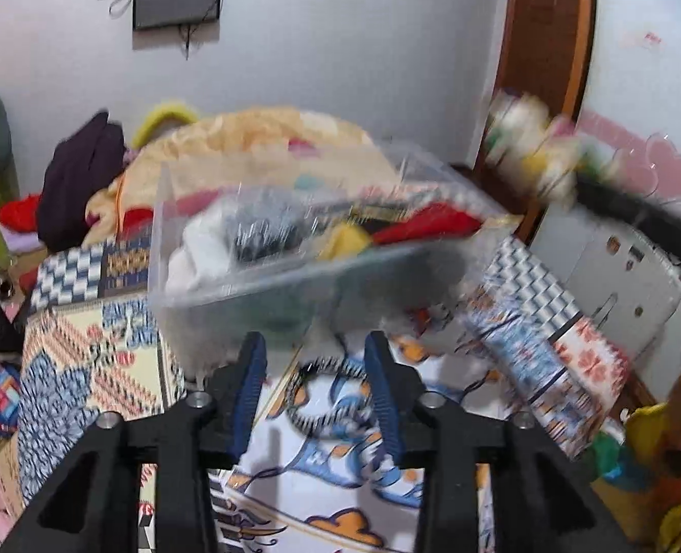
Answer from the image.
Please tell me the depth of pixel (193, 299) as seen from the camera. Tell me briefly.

The z-distance from the camera to pixel (193, 299) is 137 mm.

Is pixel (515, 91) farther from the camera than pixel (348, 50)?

yes

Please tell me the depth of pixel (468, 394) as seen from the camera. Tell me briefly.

Pixel (468, 394) appears at a camera distance of 195 mm.

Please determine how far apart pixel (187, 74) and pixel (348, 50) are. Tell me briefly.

The distance separating pixel (187, 74) and pixel (348, 50) is roughly 851 mm.

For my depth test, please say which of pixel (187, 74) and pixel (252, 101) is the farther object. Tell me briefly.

Given pixel (187, 74) and pixel (252, 101), the farther one from the lens is pixel (252, 101).

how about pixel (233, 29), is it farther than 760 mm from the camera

yes

